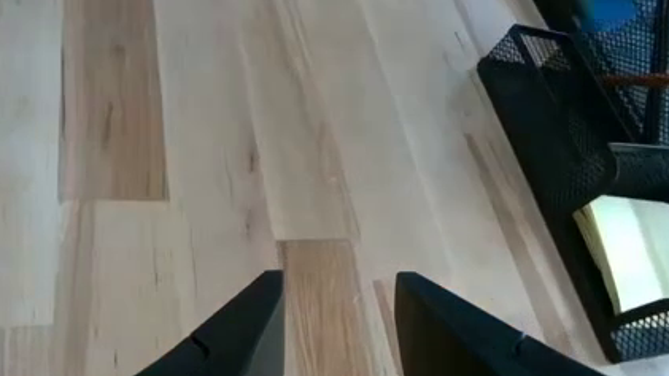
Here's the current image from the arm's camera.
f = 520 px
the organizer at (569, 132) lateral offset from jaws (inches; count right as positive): 5.4
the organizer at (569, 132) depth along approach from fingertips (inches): 7.2
